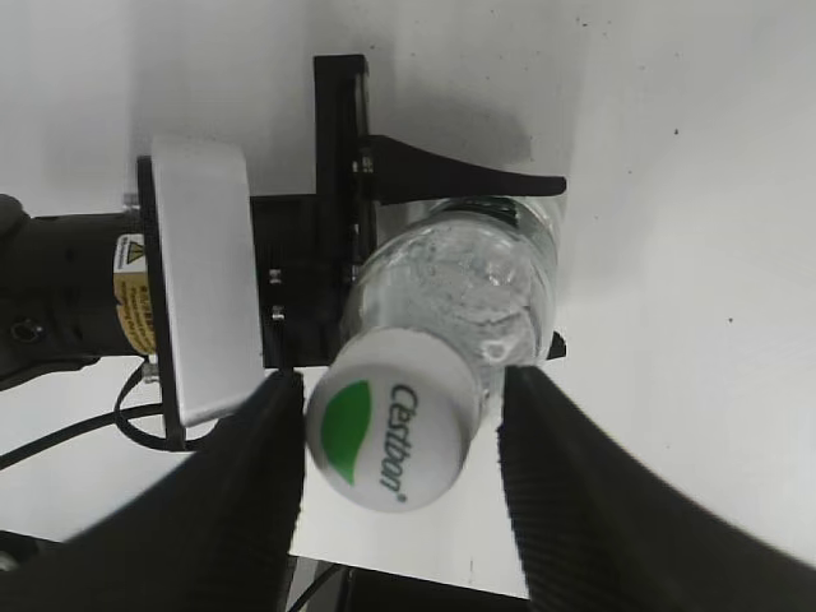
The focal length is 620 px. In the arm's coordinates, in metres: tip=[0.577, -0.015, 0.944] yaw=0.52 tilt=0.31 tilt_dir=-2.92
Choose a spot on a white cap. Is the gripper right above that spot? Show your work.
White cap: pixel (392, 420)
Going straight down, the gripper lands at: (405, 414)
Gap right in the image ≈ 0.002 m
Gap up in the image ≈ 0.007 m
Image right, in the arm's axes = (cos(yaw), sin(yaw)) = (cos(0.52), sin(0.52)) = (0.868, 0.497)
Image up, in the arm's axes = (-sin(yaw), cos(yaw)) = (-0.497, 0.868)
Move = gap right · image right + gap up · image up = 0.002 · (0.868, 0.497) + 0.007 · (-0.497, 0.868) = (-0.002, 0.007) m
New position = tip + move = (0.577, -0.015) + (-0.002, 0.007) = (0.575, -0.008) m
Length of the move = √((-0.002)² + 0.007²) = 0.007 m
Lined up (within 0.02 m)? 0.007 < 0.02, so yes
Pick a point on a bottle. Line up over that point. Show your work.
Bottle: pixel (451, 305)
Going straight down, the gripper lands at: (405, 414)
Gap right in the image ≈ 0.003 m
Gap up in the image ≈ 0.011 m
Image right, in the arm's axes = (cos(yaw), sin(yaw)) = (cos(0.52), sin(0.52)) = (0.868, 0.497)
Image up, in the arm's axes = (-sin(yaw), cos(yaw)) = (-0.497, 0.868)
Move = gap right · image right + gap up · image up = 0.003 · (0.868, 0.497) + 0.011 · (-0.497, 0.868) = (-0.003, 0.011) m
New position = tip + move = (0.577, -0.015) + (-0.003, 0.011) = (0.574, -0.004) m
Length of the move = √((-0.003)² + 0.011²) = 0.011 m
Lined up to begin with (within 0.02 m)? 0.011 < 0.02, so yes
